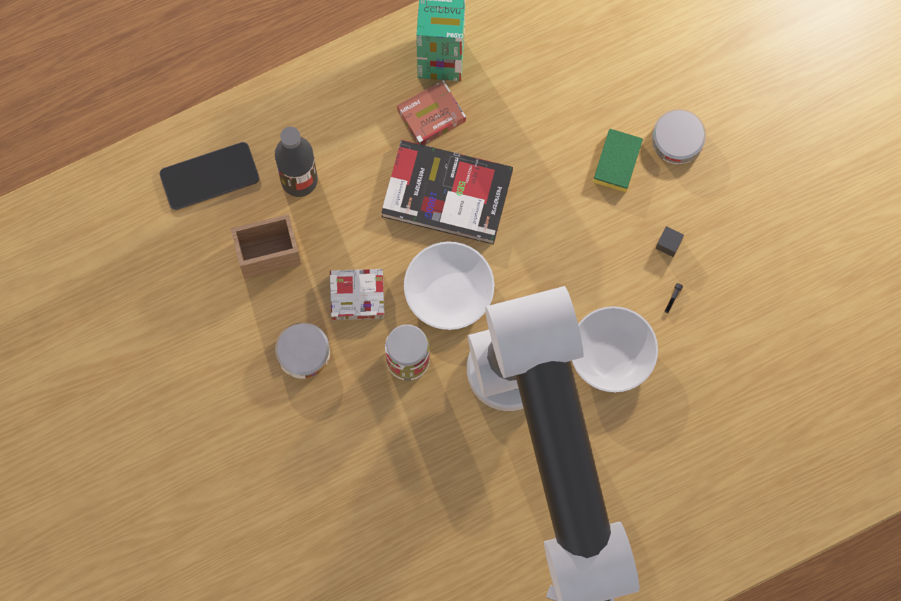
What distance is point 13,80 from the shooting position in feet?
15.665

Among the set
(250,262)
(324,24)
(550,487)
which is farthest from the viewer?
(324,24)

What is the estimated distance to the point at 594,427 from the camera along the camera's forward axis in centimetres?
369.3

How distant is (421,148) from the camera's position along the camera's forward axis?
3.775 metres

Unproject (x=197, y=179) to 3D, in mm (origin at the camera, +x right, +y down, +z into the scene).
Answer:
(-407, -195, 3777)

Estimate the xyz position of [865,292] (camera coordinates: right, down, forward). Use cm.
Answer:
(66.2, -1.3, 374.5)

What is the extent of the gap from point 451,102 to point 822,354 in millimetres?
717

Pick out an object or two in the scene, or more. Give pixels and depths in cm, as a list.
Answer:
- phone (209, 175): 377.8 cm
- bowl (616, 349): 371.8 cm

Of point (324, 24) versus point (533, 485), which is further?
point (324, 24)

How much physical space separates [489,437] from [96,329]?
0.647m

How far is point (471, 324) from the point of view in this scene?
3.731m

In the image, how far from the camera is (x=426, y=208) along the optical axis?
3752 millimetres

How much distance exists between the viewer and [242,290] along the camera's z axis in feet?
12.278

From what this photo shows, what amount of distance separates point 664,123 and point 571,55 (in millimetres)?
198

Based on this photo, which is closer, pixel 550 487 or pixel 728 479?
pixel 550 487

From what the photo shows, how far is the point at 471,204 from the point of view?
3.754m

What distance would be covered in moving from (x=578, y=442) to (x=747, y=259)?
28.36 inches

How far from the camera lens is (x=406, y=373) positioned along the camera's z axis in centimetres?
365.1
